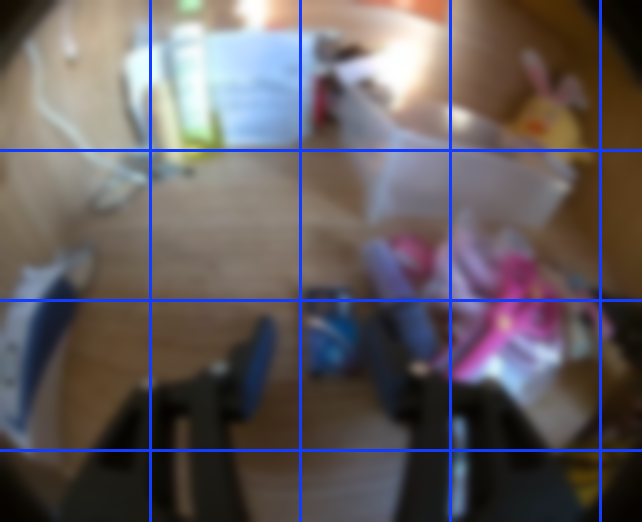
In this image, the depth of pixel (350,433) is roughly 3.7 in.
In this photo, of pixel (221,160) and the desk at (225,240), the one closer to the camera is the desk at (225,240).
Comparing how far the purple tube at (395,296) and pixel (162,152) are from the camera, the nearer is the purple tube at (395,296).
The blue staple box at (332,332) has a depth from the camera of 4.7 in.
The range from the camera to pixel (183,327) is 4.8 in.
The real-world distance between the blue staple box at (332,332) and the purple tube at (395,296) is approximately 1.4 in.
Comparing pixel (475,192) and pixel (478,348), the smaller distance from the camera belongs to pixel (478,348).
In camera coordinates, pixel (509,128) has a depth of 13.4 in.
